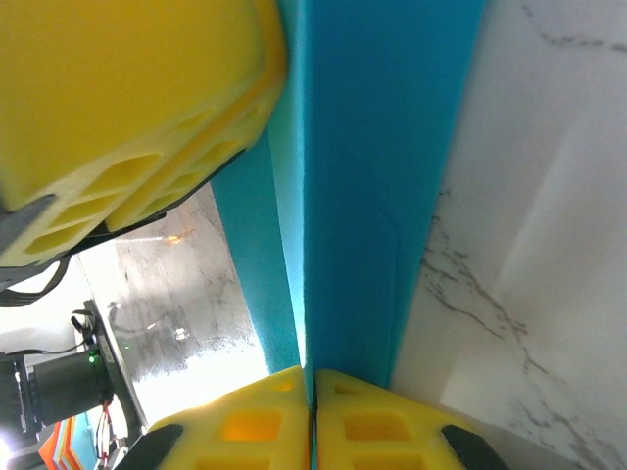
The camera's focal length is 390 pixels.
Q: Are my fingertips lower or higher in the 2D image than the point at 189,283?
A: lower
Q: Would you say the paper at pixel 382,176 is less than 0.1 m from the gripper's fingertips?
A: yes
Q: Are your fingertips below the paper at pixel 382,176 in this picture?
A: yes
